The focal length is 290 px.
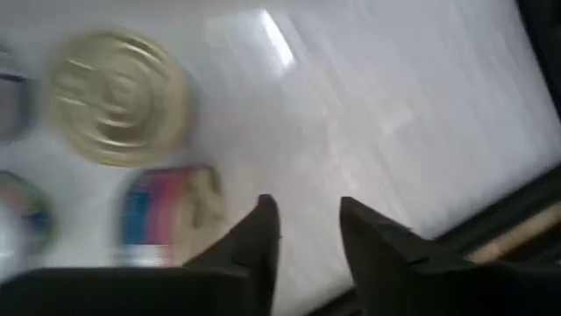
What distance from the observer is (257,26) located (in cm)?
21.8

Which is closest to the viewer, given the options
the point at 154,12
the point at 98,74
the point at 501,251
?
the point at 98,74

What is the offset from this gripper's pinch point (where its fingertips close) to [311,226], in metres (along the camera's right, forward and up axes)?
(0.012, 0.133, -0.037)

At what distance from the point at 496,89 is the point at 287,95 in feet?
0.573

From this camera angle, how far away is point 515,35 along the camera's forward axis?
9.05 inches

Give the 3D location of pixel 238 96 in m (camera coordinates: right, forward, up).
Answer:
(-0.037, 0.225, 0.051)

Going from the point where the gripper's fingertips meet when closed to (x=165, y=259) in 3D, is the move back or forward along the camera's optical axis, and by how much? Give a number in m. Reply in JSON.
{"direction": "forward", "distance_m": 0.032}

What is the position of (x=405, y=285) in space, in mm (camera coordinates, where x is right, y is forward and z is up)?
(26, 61, -27)

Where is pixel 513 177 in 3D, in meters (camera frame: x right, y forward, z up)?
(0.199, 0.246, -0.015)

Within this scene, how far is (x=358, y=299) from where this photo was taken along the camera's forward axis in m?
0.244

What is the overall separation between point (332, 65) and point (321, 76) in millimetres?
13

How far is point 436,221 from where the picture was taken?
248 millimetres

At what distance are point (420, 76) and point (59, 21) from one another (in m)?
0.280

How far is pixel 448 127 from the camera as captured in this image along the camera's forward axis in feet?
0.780

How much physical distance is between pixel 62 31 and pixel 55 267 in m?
0.187

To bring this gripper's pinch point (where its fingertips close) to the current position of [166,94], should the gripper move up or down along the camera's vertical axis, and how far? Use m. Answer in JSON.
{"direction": "up", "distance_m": 0.062}

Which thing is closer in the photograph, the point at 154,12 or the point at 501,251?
the point at 154,12

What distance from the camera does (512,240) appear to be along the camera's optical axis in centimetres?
24.5

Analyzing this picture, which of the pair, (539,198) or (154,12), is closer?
(154,12)

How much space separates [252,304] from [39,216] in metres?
0.226

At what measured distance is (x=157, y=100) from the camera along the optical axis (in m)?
0.186

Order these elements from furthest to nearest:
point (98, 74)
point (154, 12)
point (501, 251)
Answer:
point (501, 251) → point (154, 12) → point (98, 74)

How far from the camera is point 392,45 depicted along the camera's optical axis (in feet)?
0.742

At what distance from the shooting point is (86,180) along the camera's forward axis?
226mm

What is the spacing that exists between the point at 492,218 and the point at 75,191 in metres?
0.352

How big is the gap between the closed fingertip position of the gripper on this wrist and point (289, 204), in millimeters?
131

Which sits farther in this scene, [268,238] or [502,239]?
[502,239]
